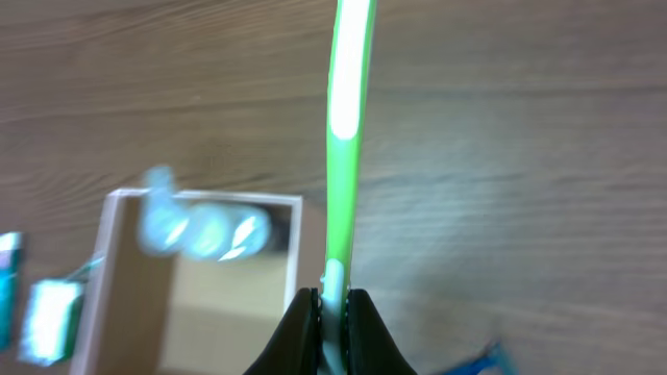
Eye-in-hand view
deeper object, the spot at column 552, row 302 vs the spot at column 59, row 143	the spot at column 59, row 143
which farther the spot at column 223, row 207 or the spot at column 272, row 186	the spot at column 272, row 186
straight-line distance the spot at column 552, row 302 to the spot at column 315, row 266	21.4 centimetres
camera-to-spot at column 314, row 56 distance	40.9 centimetres
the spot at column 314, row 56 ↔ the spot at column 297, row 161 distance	13.2 centimetres
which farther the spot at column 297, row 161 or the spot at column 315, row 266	the spot at column 297, row 161
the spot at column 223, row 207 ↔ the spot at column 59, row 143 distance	38.4 centimetres
